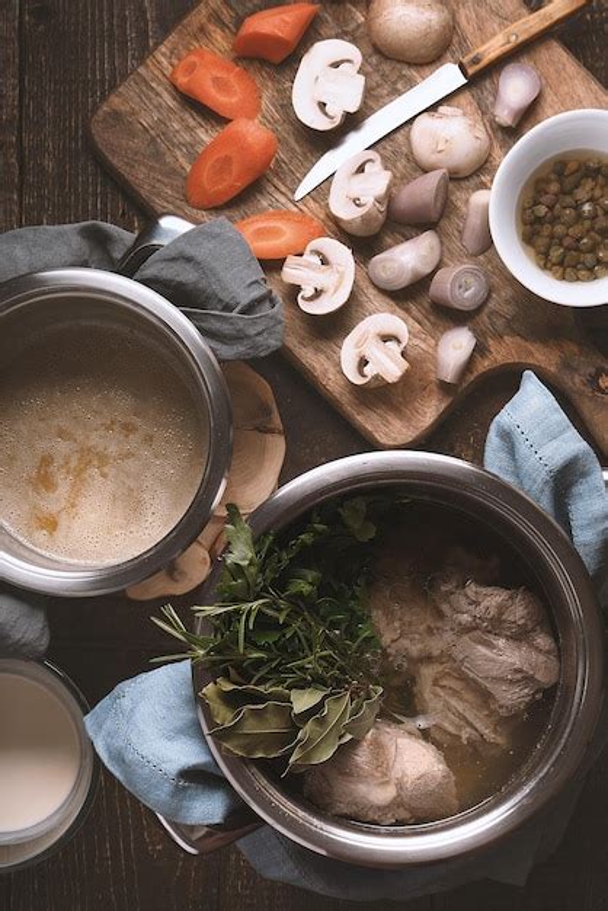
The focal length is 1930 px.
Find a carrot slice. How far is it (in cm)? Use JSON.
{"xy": [230, 163], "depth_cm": 108.6}
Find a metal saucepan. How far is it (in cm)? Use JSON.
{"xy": [570, 687], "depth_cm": 93.1}
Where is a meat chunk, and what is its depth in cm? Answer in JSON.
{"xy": [384, 779], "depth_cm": 94.2}
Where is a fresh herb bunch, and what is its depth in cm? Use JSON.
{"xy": [291, 636], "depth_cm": 94.0}
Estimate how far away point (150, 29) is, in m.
1.121
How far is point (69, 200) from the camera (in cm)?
112.1
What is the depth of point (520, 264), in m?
1.073
